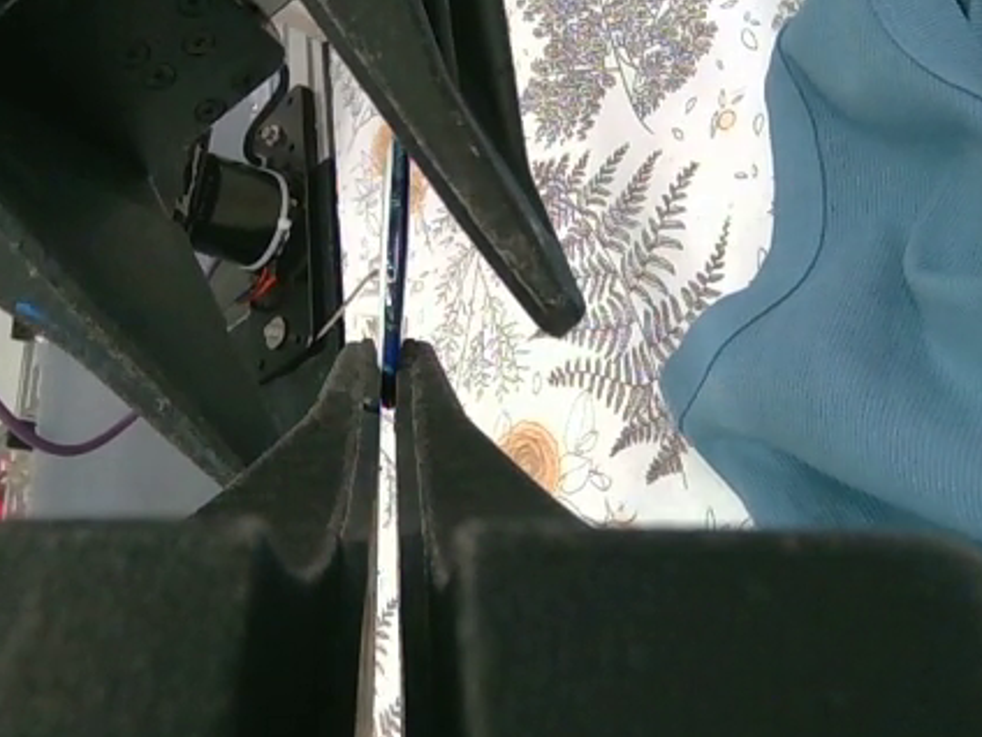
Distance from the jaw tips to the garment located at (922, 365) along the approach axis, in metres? 0.05
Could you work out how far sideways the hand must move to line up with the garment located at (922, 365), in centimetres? right by 14
